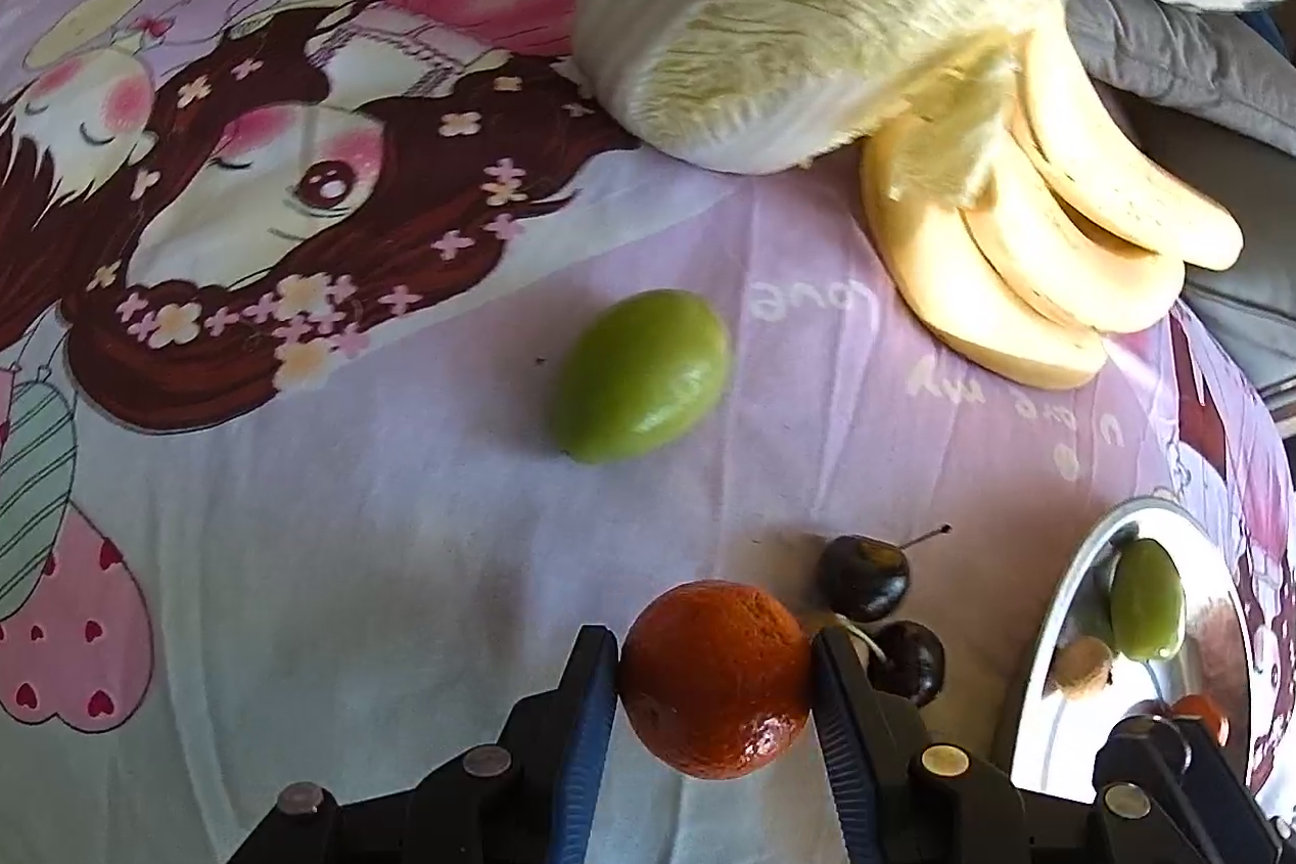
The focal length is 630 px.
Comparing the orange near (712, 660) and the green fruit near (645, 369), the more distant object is the green fruit.
